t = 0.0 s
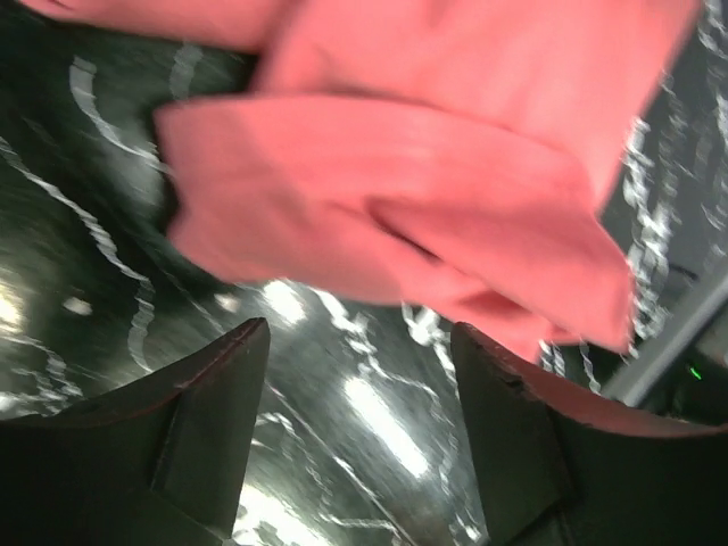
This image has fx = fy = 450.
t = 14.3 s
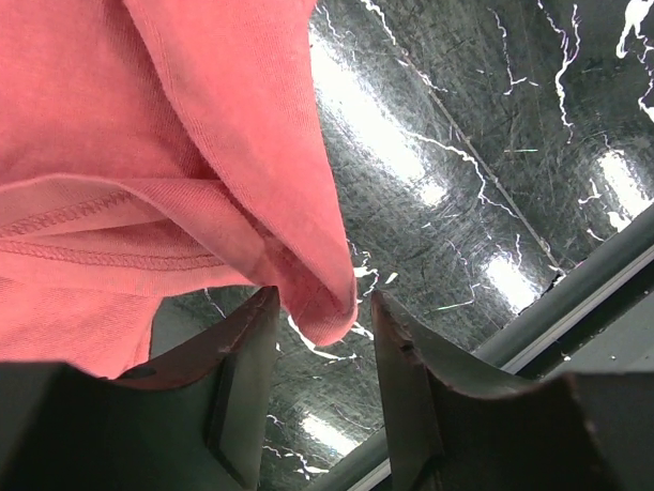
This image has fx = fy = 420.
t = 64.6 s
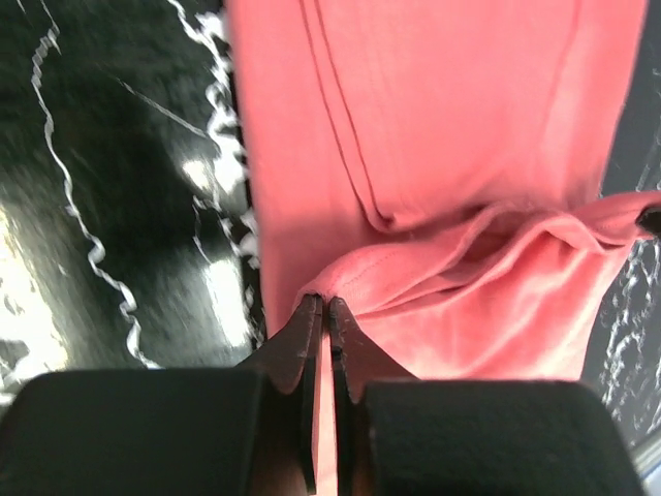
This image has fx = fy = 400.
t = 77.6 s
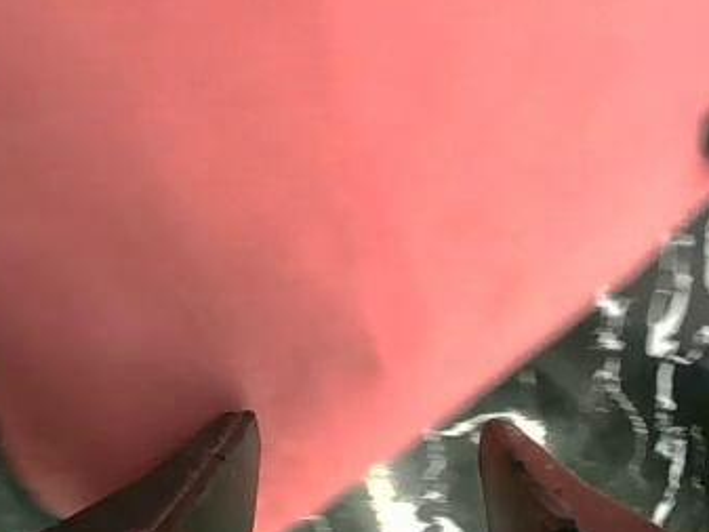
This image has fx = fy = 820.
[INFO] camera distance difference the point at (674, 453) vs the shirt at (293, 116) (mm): 202
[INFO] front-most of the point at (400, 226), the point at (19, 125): point at (19, 125)
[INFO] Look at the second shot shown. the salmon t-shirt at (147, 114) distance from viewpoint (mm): 132
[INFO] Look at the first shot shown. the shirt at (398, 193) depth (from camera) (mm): 161
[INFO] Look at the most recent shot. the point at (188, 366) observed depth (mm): 144
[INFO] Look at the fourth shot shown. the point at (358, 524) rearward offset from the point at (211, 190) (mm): 84
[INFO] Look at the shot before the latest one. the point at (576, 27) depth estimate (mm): 219
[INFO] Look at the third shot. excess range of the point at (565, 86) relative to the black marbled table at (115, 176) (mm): 85
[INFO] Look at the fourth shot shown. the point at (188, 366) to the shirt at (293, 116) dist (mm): 47
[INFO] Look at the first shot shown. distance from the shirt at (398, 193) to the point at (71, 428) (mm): 127
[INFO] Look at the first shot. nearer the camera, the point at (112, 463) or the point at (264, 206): point at (112, 463)
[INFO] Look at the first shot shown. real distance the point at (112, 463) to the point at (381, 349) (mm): 161
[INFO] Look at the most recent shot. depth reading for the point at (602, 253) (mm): 218
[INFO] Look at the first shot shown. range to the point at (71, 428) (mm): 54
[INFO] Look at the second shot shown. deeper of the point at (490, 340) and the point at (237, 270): point at (490, 340)
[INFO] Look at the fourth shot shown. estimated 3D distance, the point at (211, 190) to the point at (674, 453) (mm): 279
